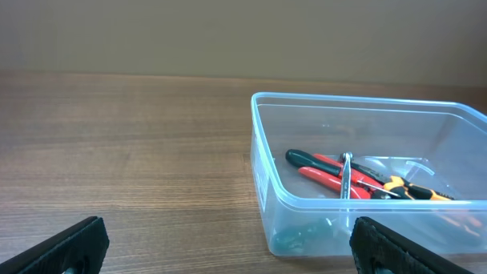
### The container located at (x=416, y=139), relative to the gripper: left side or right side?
right

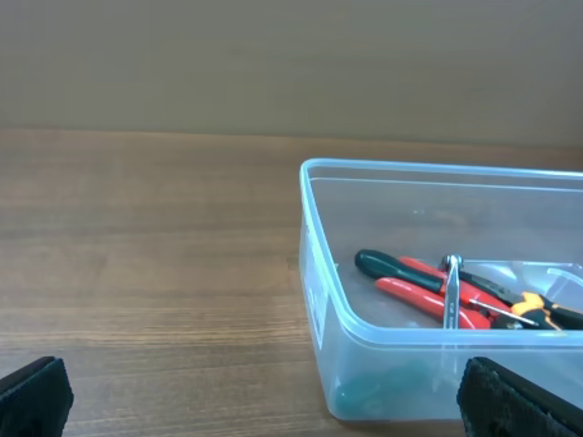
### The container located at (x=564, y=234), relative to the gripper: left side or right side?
right

